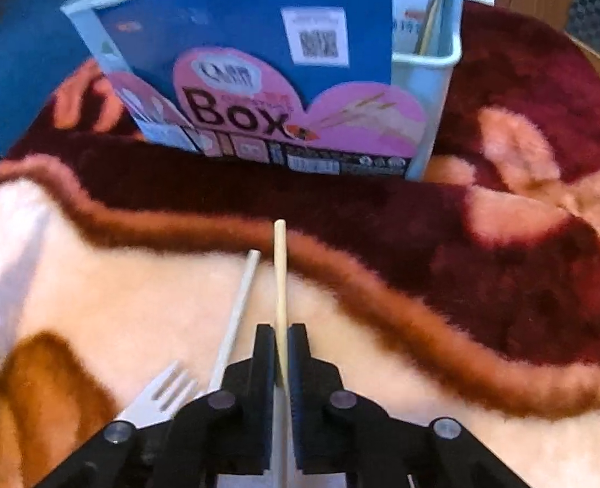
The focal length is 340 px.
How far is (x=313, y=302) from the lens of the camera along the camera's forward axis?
5.43 inches

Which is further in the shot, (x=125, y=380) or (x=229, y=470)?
(x=125, y=380)

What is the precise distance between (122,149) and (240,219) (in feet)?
0.381

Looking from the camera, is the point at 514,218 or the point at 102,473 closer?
the point at 102,473

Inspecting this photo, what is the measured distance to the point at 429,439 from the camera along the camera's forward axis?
0.067 m

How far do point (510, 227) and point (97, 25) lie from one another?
215mm

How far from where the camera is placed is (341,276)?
142 mm

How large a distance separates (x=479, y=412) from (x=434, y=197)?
10.0cm

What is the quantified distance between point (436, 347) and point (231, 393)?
85 mm

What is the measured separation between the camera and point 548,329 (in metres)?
0.117

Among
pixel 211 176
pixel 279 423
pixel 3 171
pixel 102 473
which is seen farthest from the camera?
pixel 3 171

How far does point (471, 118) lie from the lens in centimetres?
18.8

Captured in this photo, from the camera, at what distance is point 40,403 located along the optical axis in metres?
0.124

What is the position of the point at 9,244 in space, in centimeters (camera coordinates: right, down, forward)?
(-21.2, -0.1, 18.0)

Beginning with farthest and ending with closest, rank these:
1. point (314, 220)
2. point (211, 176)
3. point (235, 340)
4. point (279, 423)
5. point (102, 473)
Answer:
point (211, 176), point (314, 220), point (235, 340), point (279, 423), point (102, 473)

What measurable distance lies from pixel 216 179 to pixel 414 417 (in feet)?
0.492

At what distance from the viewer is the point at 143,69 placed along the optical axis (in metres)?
0.132

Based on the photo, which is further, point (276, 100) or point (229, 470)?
point (276, 100)

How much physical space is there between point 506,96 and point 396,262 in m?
0.164

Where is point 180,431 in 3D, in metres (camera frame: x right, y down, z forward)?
(-0.026, 0.042, 0.063)

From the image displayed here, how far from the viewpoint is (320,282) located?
142mm

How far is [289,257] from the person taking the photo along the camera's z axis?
149 millimetres

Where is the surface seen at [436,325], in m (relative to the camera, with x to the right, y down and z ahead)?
(0.056, 0.033, 0.127)
